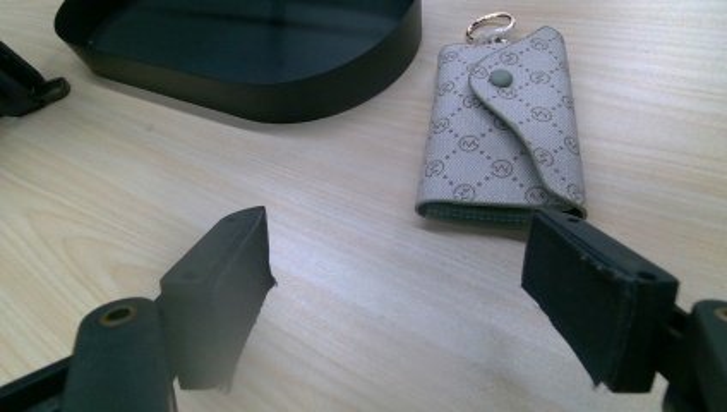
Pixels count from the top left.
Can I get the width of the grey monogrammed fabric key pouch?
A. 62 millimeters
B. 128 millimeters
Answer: A.
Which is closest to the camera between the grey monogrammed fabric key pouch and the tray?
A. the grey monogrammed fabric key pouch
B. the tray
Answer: A.
